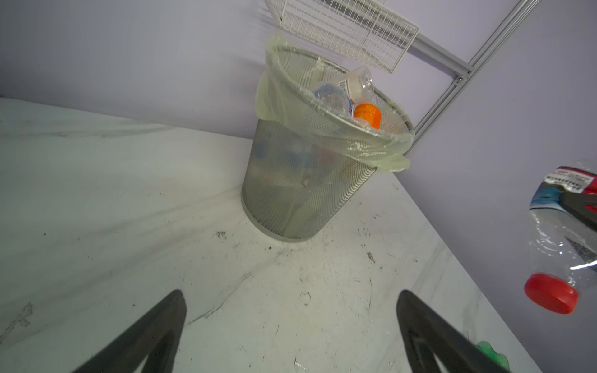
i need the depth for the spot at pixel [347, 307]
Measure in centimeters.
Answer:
40.6
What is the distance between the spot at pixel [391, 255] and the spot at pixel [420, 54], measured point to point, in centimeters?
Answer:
55.2
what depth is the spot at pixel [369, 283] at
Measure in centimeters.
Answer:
46.3
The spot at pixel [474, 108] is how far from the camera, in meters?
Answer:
0.694
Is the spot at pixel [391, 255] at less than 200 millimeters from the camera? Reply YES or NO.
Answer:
NO
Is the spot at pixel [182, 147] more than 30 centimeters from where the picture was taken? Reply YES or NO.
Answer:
YES
